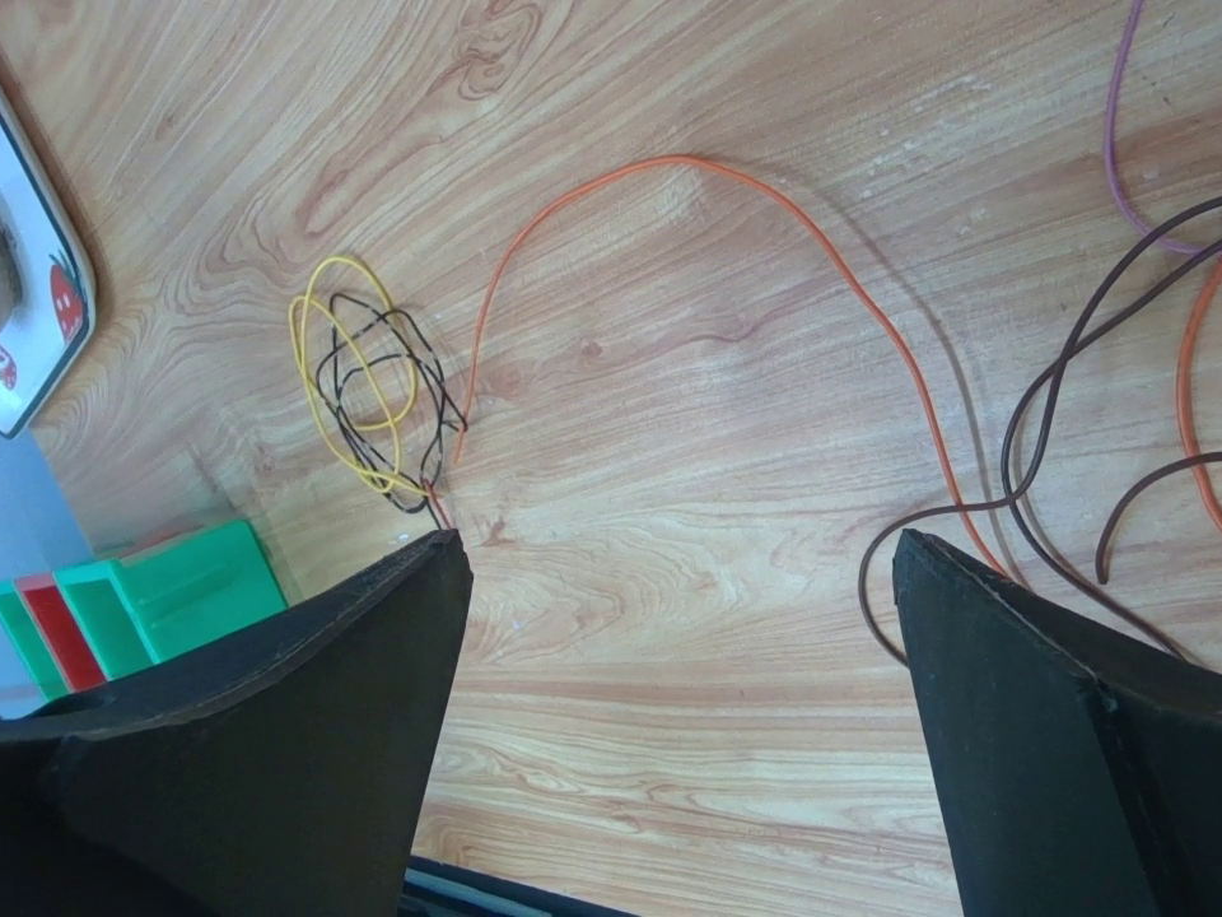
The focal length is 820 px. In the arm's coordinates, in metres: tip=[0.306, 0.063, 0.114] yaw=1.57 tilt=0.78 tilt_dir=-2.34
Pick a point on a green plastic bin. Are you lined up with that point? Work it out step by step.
Green plastic bin: at (168, 596)
Spot straight below the gripper: (894, 407)
Gap right in the image ≈ -0.389 m
Gap up in the image ≈ -0.165 m
Image right, in the arm's axes = (cos(yaw), sin(yaw)) = (cos(1.57), sin(1.57)) = (0.001, 1.000)
Image up, in the arm's axes = (-sin(yaw), cos(yaw)) = (-1.000, 0.001)
Move = gap right × image right + gap up × image up = -0.389 × (0.001, 1.000) + (-0.165) × (-1.000, 0.001) = (0.165, -0.389) m
New position = tip + move = (0.306, 0.063) + (0.165, -0.389) = (0.471, -0.326) m
Length of the move = √(0.165² + (-0.389)²) = 0.423 m
Lined up (within 0.02 m)? 0.423 ≥ 0.02, so no
